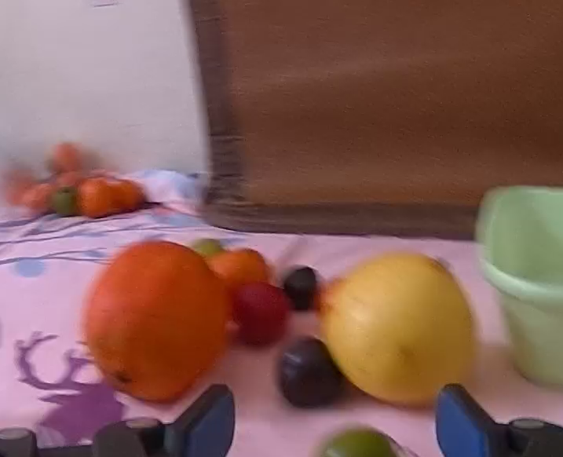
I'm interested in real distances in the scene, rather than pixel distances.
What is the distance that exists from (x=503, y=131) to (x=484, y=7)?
0.351ft

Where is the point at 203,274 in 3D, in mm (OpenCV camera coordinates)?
(-32, 18, 237)

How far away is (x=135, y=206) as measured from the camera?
1.630 feet

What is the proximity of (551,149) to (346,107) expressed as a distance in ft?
0.59

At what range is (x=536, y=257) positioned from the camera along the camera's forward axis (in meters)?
0.32

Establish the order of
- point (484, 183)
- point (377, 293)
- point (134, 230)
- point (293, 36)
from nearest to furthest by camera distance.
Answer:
point (377, 293)
point (134, 230)
point (484, 183)
point (293, 36)

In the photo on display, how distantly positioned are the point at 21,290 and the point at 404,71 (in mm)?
346

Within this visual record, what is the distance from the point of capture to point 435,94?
1.562 ft

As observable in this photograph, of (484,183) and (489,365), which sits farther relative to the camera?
(484,183)

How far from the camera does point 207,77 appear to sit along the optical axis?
54.2 centimetres

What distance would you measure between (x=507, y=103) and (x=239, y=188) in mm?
250

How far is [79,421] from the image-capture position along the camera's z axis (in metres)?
0.21

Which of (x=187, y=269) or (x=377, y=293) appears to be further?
(x=187, y=269)

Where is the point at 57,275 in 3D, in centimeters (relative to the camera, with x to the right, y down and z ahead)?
(-13.3, 2.6, 33.0)

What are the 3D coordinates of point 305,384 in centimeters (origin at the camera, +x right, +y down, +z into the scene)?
(0.9, 5.7, 21.0)

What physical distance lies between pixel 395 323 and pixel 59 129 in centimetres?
52.3

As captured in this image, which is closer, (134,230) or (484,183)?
(134,230)

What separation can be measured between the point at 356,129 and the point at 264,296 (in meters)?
0.28

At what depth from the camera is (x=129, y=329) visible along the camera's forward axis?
0.704 ft

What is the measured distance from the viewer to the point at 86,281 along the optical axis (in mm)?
319

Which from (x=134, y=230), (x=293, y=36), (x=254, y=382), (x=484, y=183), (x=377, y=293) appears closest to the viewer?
(x=377, y=293)

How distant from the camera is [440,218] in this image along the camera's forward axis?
17.56 inches

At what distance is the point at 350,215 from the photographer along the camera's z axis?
471mm
